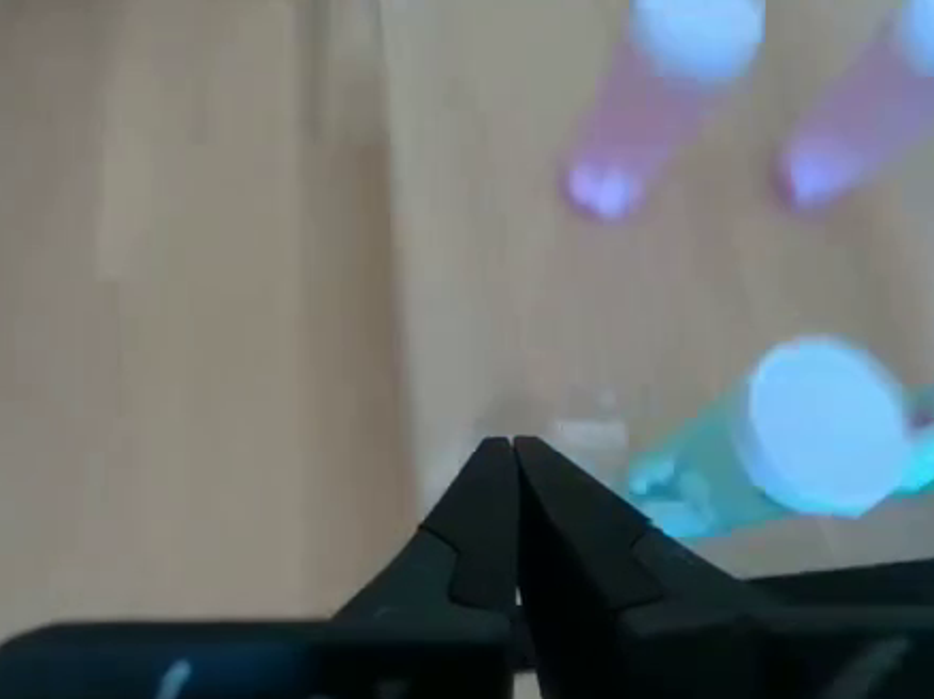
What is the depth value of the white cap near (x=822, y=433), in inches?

4.2 inches

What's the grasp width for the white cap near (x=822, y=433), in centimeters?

2.7 centimeters

